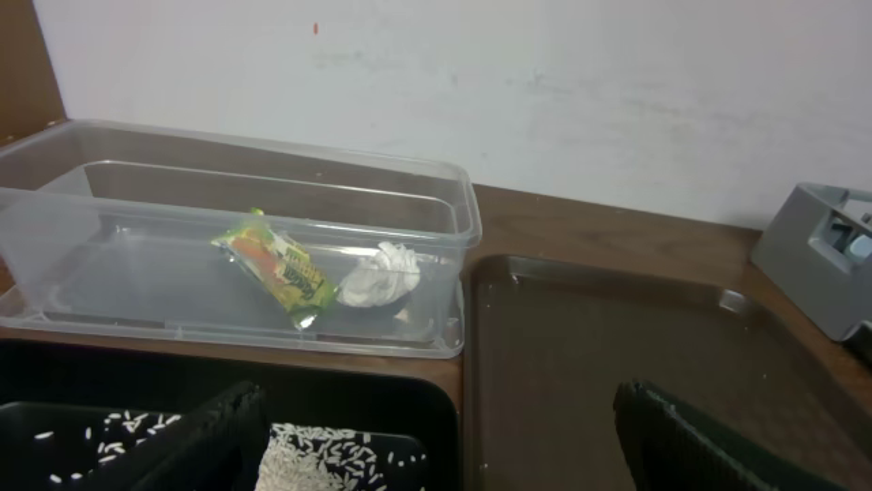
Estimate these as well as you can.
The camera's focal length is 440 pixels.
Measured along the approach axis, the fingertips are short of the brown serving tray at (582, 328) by 24.0 cm.
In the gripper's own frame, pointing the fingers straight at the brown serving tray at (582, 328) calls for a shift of 12.3 cm right and 15.8 cm down.
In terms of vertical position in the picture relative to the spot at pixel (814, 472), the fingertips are further up.
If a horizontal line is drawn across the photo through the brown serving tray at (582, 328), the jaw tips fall below it.
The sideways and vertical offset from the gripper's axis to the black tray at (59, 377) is 21.5 cm left and 10.4 cm down.
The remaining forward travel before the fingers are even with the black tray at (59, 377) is 11.9 cm.
